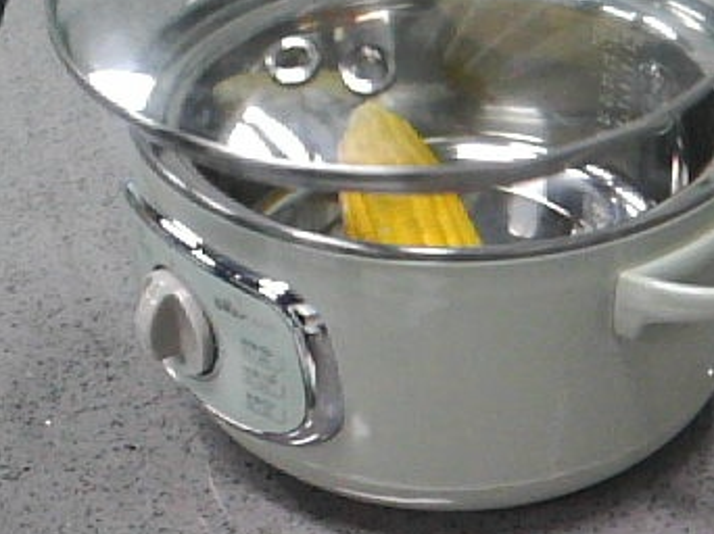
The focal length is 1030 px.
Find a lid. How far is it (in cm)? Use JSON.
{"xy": [512, 59], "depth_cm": 47.3}
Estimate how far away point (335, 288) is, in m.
0.312
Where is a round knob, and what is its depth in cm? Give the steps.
Pixel: (174, 328)
Edge pixels: (142, 293), (211, 362)
Span in the image = √((211 - 142)² + (362 - 293)²) = 98 px
True span ≈ 3.3 cm
Depth = focal length · true span / span in the image = 1030 · 3.3 / 98 = 34.7 cm
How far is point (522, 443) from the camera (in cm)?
35.5
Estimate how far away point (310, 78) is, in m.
0.455
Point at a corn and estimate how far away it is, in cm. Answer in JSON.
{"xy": [376, 140], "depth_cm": 44.0}
